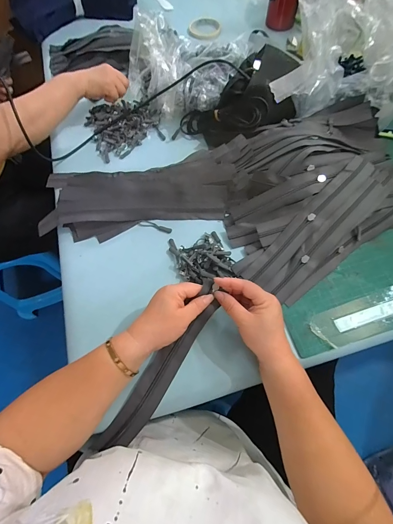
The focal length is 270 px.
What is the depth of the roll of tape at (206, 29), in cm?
76.3
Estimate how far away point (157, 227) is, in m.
0.489
